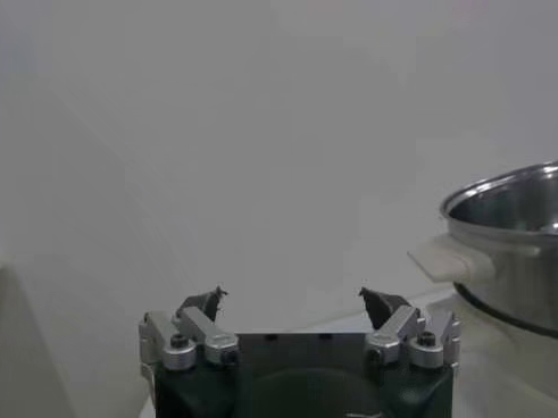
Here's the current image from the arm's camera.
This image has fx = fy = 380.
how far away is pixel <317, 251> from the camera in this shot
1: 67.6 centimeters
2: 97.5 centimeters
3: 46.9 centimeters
1
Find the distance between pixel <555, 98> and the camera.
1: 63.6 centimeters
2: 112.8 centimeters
1
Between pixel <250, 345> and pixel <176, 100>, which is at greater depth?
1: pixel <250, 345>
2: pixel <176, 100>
2
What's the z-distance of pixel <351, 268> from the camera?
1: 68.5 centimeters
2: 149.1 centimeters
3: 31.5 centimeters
1
